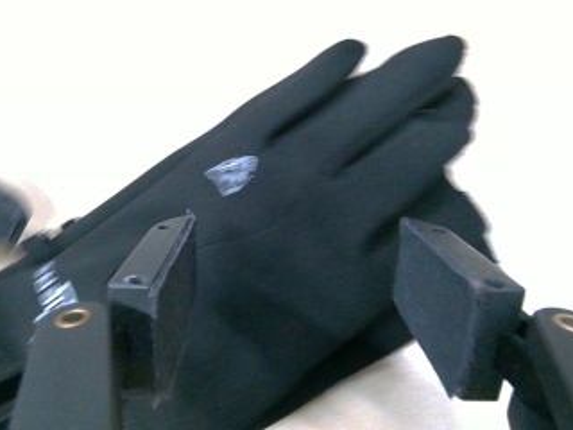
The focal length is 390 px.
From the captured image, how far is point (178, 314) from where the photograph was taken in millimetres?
79

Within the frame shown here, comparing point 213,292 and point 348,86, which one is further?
point 348,86

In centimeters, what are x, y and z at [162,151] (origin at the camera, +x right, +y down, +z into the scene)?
(-5.9, -3.0, 18.0)

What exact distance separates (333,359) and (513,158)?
0.339 feet

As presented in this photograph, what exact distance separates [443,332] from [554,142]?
0.387ft

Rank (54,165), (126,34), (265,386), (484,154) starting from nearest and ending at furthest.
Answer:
(265,386) → (484,154) → (54,165) → (126,34)

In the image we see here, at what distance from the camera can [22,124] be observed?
0.663 feet

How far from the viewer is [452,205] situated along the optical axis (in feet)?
0.454

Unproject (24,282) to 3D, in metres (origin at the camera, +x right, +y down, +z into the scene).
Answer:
(-0.110, 0.028, 0.154)

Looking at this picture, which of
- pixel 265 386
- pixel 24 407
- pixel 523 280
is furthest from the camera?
pixel 523 280

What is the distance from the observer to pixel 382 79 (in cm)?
16.6

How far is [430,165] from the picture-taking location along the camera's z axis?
13.5 cm

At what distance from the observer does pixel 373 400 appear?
0.407ft

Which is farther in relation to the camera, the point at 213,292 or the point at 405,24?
the point at 405,24

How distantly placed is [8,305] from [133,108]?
0.109 metres

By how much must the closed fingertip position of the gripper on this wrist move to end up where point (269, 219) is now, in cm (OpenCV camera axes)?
(-0.6, -0.5, 2.3)

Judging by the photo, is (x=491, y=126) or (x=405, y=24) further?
(x=405, y=24)

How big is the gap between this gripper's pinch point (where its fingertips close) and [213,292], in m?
0.032

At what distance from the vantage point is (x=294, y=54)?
0.197 m

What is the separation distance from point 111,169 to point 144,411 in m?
0.116

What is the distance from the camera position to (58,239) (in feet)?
0.536

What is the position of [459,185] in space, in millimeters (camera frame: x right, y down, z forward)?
(65, -11, 153)

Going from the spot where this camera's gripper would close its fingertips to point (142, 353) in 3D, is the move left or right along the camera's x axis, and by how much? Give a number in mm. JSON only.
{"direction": "left", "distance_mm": 25}

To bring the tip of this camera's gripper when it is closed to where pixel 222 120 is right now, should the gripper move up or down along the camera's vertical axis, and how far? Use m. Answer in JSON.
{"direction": "up", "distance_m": 0.051}

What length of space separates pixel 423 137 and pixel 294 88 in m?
0.059

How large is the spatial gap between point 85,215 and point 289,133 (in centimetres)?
9.8

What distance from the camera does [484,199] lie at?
0.150 m
